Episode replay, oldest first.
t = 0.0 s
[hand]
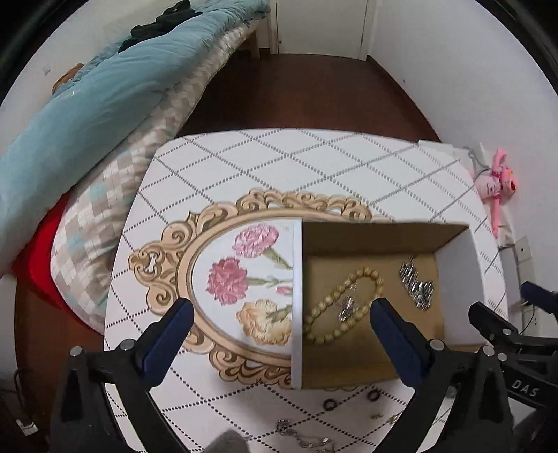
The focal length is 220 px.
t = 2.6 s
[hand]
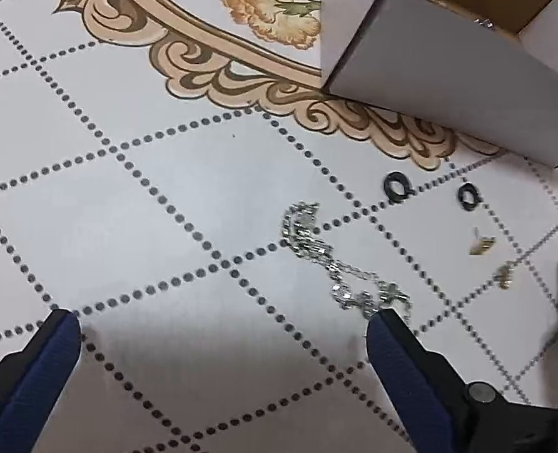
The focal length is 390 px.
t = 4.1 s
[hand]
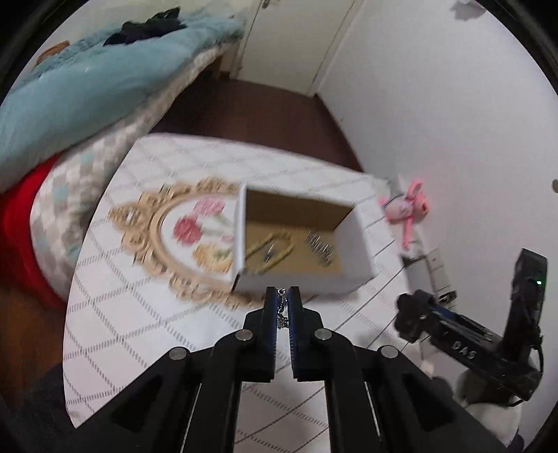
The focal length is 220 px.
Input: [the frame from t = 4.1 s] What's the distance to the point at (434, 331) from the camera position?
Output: 4.9 inches.
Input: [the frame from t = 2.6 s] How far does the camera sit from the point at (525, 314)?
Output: 6.9 inches.
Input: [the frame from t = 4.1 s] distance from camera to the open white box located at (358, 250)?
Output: 11.7 inches.
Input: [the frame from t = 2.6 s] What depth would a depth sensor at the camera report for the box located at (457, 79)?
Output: 5.8 inches.
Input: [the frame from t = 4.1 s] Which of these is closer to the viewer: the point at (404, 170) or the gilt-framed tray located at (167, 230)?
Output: The gilt-framed tray located at (167, 230).
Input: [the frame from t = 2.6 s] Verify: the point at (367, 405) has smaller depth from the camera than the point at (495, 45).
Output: No.
